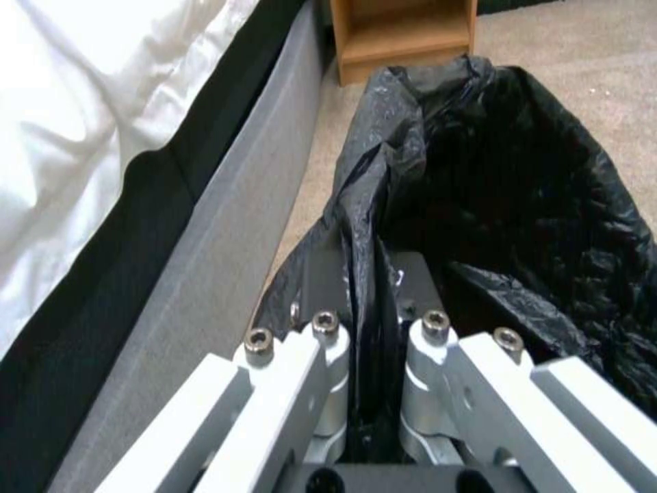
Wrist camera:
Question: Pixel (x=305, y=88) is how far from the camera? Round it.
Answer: ~89 cm

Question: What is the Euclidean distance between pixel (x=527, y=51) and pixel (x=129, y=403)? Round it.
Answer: ~117 cm

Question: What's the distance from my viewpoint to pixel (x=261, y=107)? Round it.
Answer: ~68 cm

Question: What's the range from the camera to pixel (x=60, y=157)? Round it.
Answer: ~26 cm

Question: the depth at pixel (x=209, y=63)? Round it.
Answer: ~47 cm

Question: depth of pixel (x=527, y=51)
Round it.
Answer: ~99 cm

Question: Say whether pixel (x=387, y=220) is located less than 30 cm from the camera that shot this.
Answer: yes

